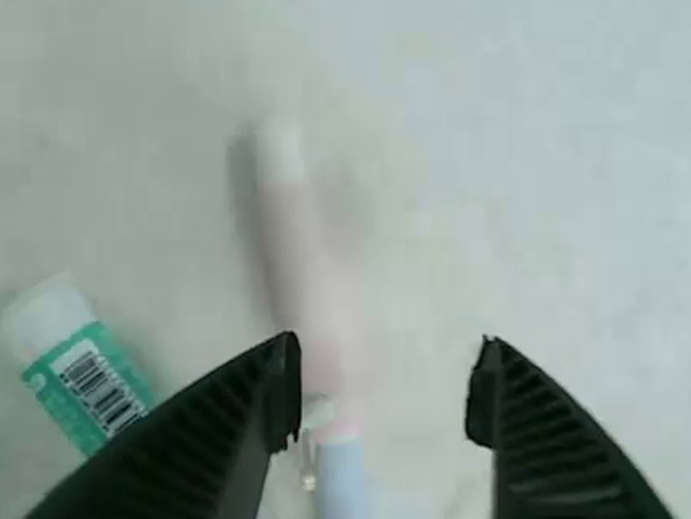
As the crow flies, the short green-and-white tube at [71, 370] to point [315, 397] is 5.9 cm.
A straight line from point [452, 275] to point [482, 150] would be 3.4 cm long.
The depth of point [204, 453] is 10.1 cm.
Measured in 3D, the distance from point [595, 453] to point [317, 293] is 9.5 cm.
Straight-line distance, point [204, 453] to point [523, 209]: 11.6 cm.
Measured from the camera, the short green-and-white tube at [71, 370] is 15.3 cm away.
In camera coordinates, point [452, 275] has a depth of 18.6 cm.
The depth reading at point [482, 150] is 18.7 cm.
